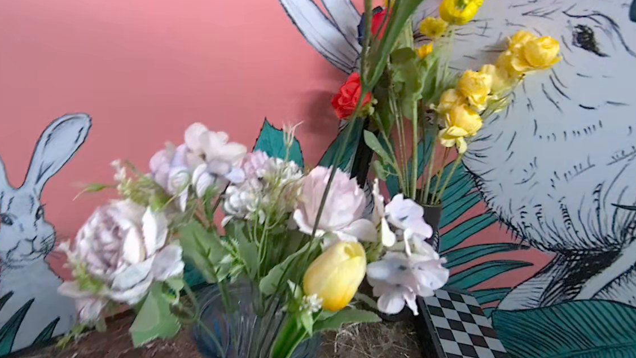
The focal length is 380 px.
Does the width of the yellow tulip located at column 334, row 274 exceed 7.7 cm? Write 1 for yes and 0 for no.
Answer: 0
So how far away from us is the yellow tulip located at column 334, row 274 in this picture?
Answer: 22.6 cm
